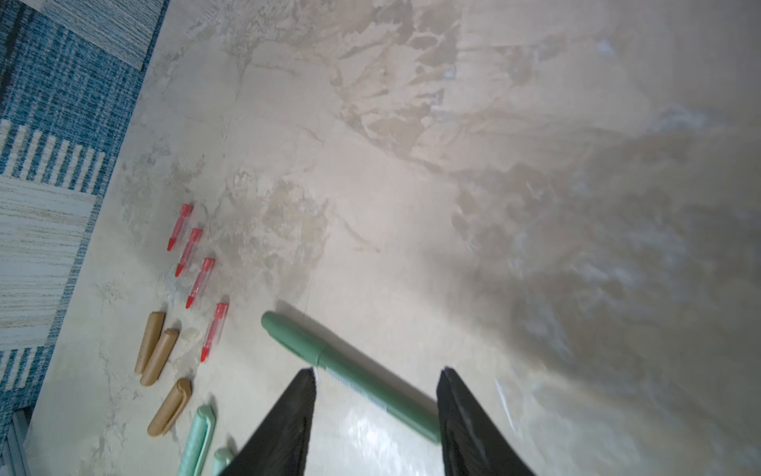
Relative to the gripper, is the green pen at (x=297, y=339) on the left? (yes/no)
Yes.
the depth at the green pen at (x=297, y=339)? Use centimetres.
17.8 centimetres.
